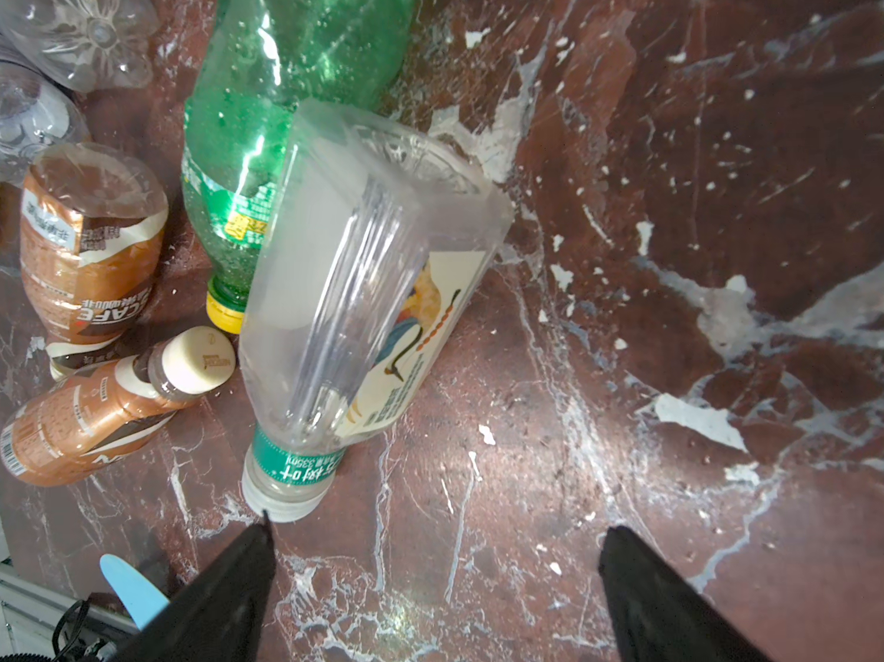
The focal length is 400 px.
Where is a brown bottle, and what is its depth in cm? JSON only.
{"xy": [103, 412], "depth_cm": 21.8}
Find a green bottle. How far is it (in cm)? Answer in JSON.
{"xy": [315, 20], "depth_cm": 11.2}
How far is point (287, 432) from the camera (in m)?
0.13
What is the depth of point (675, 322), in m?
0.13
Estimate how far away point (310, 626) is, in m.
0.23
